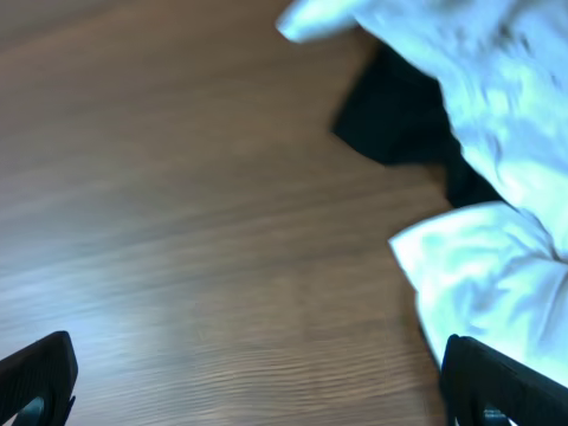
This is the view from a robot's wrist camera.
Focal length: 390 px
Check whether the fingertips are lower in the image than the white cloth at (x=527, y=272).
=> Yes.
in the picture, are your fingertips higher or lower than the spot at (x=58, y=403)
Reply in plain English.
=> In the picture, the fingertips appear higher than the spot at (x=58, y=403).
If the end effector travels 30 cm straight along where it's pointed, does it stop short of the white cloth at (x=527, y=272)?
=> No
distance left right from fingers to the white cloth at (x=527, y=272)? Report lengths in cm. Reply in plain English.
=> The lateral move that lines the hand up with the white cloth at (x=527, y=272) is 16.6 cm to the right.
